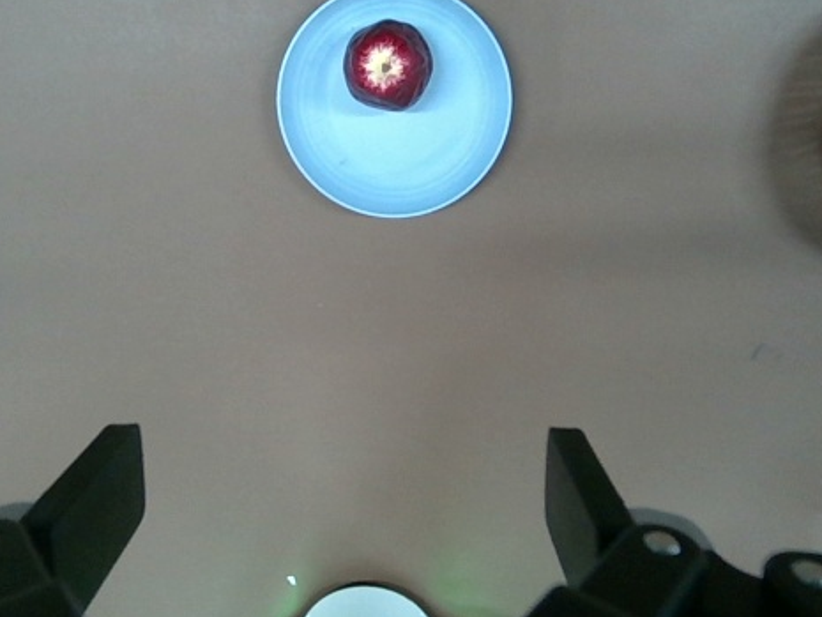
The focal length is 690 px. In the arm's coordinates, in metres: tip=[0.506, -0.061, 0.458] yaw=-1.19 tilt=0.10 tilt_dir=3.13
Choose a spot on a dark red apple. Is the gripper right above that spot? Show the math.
Dark red apple: pixel (388, 64)
Where the gripper would land: (394, 189)
Offset right in the image ≈ 0.000 m
Offset up in the image ≈ 0.107 m
Image right, in the arm's axes = (cos(yaw), sin(yaw)) = (cos(-1.19), sin(-1.19)) = (0.372, -0.928)
Image up, in the arm's axes = (-sin(yaw), cos(yaw)) = (0.928, 0.372)
Move = offset right * image right + offset up * image up = 0.000 * (0.372, -0.928) + 0.107 * (0.928, 0.372) = (0.099, 0.040) m
Goal = tip + move = (0.506, -0.061) + (0.099, 0.040) = (0.605, -0.021) m
Length of the move = sqrt(0.099^2 + 0.040^2) = 0.107 m
Lined up (within 0.02 m)? 0.107 >= 0.02, so no
